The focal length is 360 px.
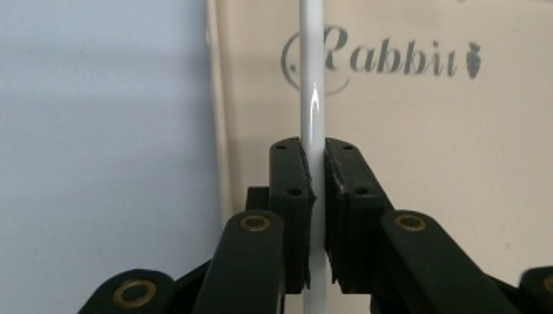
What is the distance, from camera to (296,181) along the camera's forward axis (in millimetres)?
85

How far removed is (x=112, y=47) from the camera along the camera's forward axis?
0.128 meters

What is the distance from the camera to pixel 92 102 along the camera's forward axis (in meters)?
0.121

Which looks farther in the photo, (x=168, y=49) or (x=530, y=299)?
(x=168, y=49)

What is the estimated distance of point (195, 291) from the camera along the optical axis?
0.068 meters

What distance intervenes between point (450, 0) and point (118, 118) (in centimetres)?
16.3

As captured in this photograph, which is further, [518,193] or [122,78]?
[518,193]

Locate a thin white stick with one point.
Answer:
[313,55]

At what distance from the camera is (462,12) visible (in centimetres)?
17.7

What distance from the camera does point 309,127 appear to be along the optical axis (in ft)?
0.350

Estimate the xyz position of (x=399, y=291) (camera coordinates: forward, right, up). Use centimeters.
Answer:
(6.7, 2.4, -2.6)

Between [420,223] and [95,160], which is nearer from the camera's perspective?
[420,223]

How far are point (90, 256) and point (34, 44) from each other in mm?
72

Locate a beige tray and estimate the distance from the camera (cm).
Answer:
[518,176], 16.1 cm

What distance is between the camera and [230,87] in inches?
5.17

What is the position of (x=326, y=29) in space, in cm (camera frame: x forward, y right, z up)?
(15.1, 2.1, 5.3)

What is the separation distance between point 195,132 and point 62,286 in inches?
2.42

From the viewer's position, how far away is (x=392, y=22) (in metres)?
0.162

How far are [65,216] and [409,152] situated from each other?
0.126 metres
